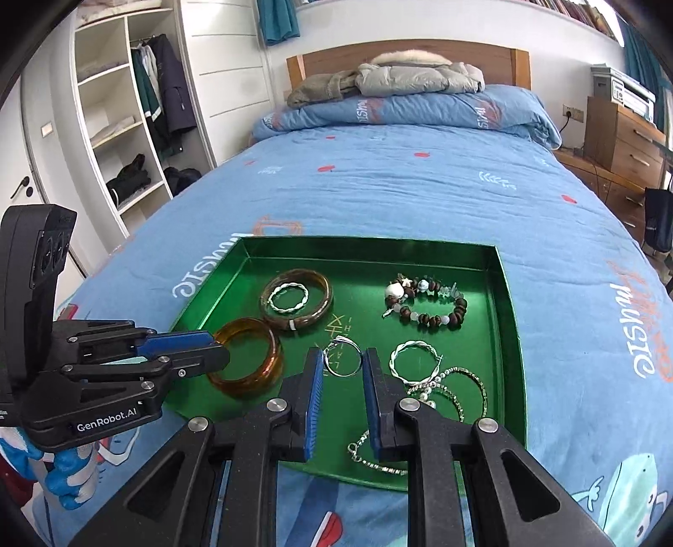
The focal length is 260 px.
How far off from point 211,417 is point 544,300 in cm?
33.7

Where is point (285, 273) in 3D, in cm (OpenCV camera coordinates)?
(-6.1, -1.5, 27.4)

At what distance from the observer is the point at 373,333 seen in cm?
21.8

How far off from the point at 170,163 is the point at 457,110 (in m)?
1.713

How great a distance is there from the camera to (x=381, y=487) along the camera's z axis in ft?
0.419

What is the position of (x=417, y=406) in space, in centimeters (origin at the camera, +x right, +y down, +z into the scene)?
(2.4, 3.9, 7.5)

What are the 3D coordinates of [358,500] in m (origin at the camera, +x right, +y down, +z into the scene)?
(0.010, 0.136, 0.125)

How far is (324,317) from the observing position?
239 mm

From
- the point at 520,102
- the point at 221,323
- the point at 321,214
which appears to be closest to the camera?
the point at 221,323

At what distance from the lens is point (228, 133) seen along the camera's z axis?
51.60 inches

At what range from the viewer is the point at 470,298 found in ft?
0.747

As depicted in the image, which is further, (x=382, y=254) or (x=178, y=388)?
(x=382, y=254)

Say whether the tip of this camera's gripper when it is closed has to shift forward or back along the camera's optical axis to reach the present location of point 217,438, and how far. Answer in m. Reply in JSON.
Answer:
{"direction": "back", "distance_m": 0.065}

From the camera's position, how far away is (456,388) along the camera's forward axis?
17.0 centimetres

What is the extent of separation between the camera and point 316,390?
0.092 m

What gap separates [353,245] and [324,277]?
48 millimetres

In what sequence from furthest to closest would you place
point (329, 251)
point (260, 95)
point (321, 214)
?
point (260, 95) > point (321, 214) > point (329, 251)

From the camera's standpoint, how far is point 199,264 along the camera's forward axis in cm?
34.6

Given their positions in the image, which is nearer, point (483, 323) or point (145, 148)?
point (483, 323)

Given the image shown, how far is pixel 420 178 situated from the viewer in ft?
1.533

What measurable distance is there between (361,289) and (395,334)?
6.2 centimetres

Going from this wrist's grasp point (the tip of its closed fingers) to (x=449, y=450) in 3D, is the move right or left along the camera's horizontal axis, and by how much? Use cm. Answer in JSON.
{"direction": "right", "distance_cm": 2.8}

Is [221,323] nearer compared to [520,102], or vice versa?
[221,323]

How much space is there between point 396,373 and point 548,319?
16.5 cm

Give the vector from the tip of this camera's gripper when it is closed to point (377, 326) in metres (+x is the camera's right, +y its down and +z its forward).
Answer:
(0.029, -0.003, 0.094)

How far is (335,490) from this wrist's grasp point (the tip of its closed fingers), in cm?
9.6

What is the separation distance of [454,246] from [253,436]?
24.2 centimetres
